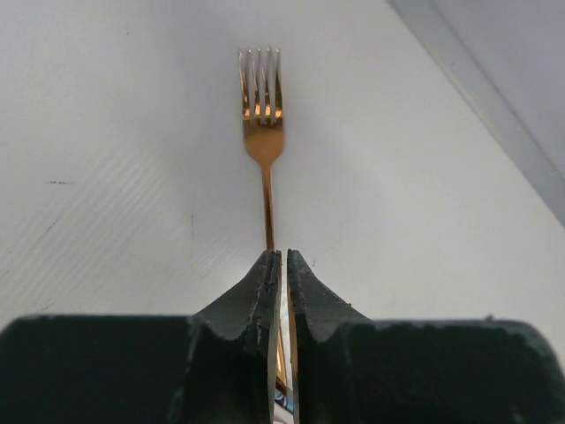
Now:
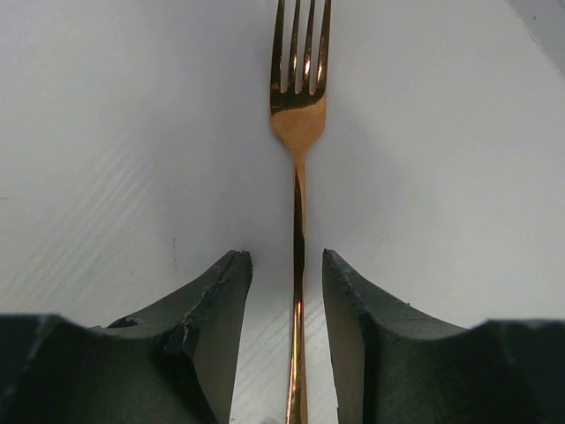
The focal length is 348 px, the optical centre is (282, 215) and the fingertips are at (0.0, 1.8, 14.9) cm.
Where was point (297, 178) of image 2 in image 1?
[265, 186]
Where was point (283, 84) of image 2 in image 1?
[252, 117]
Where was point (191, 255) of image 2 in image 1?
[197, 232]
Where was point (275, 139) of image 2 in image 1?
[248, 155]
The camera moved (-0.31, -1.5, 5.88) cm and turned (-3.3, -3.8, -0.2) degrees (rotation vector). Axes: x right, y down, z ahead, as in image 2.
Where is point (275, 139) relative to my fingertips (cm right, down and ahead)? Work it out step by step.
In image 1: (248, 155)
Lens distortion: small
With the camera's turn undone = (248, 155) rotated by (3.3, 3.8, 0.2) degrees = (271, 134)
Shift in y = 134 - 139 = -5 px, too small to triangulate
Estimated depth ≈ 14.6 cm
Right of the camera = (x - centre x) · depth / focal length = (275 - 282) · 14.6 / 348 = -0.3 cm
Down from the camera = (y - centre y) · depth / focal length = (139 - 215) · 14.6 / 348 = -3.2 cm
Offset = (right, down, depth) - fingertips = (-0.3, -3.2, 14.6) - (0.0, 1.8, 14.9) = (-0.3, -5.0, -0.3) cm
Would the fingertips close on that exact spot? no
